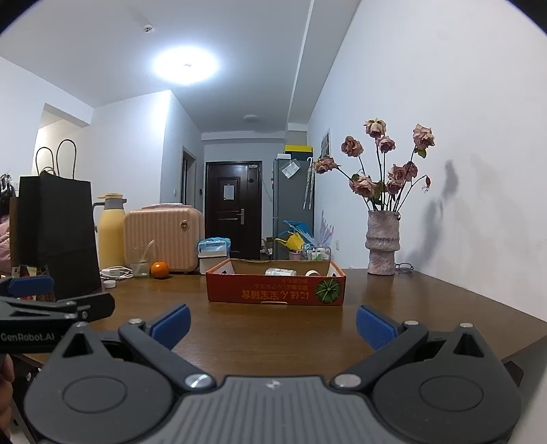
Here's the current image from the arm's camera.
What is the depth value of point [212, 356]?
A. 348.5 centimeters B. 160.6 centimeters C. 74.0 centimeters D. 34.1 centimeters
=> D
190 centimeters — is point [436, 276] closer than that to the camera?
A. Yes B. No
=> A
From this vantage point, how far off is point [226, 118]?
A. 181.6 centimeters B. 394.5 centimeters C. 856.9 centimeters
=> B
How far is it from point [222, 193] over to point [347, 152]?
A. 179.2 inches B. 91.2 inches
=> A
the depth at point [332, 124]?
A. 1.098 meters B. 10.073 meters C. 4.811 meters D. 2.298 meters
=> D
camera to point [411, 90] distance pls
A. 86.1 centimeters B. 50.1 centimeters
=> A
